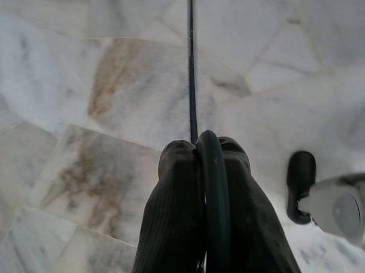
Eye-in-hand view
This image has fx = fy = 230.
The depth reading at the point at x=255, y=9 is 65 centimeters.
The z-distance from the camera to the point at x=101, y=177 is 69 centimeters.
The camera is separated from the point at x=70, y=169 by 71 centimeters.
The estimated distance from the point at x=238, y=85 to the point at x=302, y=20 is 24 centimeters.
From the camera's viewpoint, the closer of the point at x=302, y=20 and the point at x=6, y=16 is the point at x=302, y=20.
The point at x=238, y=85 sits 65 centimeters from the camera.
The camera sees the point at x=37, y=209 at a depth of 72 centimeters.
